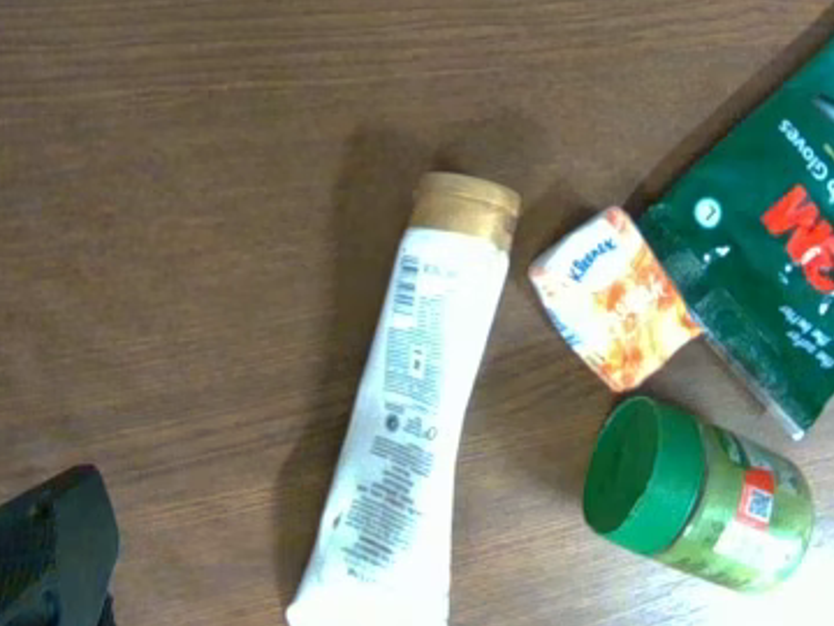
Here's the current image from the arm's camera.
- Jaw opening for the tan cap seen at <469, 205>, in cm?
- 2.4 centimetres.
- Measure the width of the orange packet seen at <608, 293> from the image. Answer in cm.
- 5.6 centimetres.
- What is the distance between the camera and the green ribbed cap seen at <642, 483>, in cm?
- 31.5 centimetres.
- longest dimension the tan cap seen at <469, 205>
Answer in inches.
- 1.8 inches.
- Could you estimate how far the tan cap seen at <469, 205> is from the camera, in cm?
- 32.3 centimetres.
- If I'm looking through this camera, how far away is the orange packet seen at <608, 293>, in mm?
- 353 millimetres.
